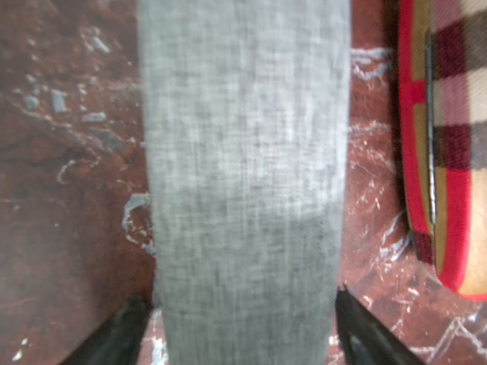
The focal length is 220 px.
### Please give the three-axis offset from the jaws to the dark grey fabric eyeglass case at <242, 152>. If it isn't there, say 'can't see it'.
Right 0.1 centimeters, up 6.5 centimeters and back 0.2 centimeters.

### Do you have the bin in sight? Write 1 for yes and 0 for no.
0

